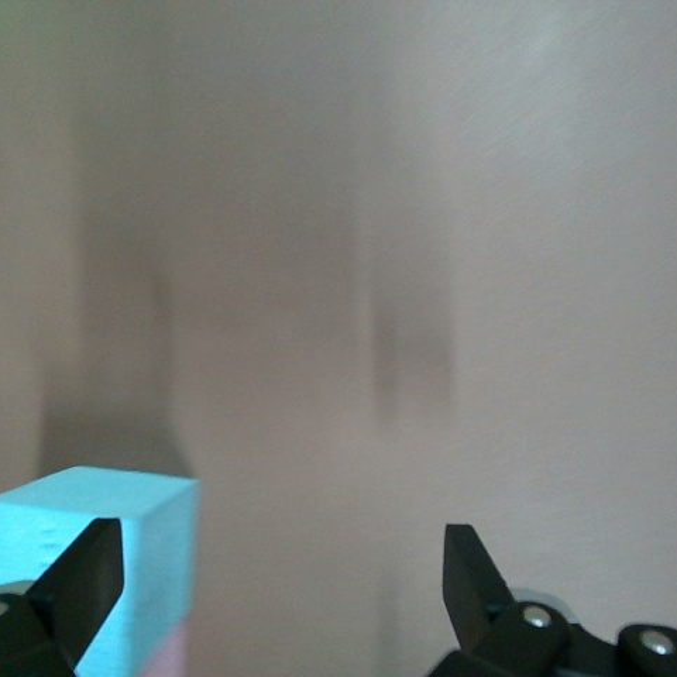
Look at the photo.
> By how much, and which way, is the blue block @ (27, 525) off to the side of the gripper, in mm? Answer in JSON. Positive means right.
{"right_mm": -89}
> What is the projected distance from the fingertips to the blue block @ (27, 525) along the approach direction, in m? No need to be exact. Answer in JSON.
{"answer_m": 0.02}
